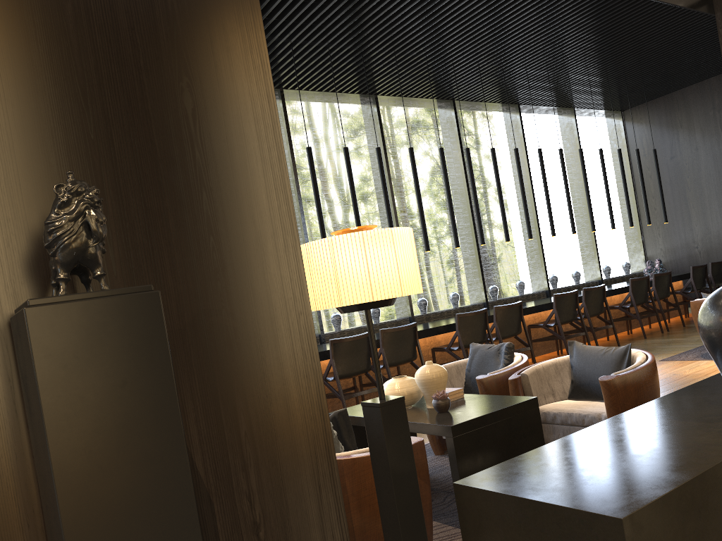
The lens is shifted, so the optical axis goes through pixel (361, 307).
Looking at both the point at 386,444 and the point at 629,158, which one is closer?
the point at 386,444

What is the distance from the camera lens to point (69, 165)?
55.8 inches

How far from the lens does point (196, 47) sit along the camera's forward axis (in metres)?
1.62

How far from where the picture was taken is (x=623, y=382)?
3.06m

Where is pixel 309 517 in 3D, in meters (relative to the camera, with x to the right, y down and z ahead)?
(-0.14, 0.57, 1.68)

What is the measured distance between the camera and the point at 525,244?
10329 millimetres

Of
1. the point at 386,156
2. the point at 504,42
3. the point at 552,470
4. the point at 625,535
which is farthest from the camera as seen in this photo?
the point at 386,156

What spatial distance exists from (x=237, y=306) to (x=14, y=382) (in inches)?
21.0

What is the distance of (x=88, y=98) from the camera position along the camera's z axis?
1.45 meters

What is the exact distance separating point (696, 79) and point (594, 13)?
479 centimetres

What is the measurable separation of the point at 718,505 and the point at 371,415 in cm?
100

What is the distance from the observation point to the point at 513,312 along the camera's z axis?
7.05 m

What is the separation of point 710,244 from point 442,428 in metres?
10.4

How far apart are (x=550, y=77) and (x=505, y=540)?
29.2 feet

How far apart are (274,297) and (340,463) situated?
0.81 meters

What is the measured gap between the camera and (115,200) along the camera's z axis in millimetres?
1468

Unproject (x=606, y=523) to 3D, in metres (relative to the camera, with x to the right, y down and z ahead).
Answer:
(0.58, 0.51, 1.48)

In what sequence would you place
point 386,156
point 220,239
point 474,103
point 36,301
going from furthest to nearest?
point 474,103, point 386,156, point 220,239, point 36,301

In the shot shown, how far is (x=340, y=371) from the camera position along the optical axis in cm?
576

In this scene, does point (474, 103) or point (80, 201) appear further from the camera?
point (474, 103)

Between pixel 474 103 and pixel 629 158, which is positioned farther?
pixel 629 158

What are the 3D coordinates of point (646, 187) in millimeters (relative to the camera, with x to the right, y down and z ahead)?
(5473, -2299, 11977)

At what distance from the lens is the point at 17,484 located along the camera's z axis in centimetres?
131
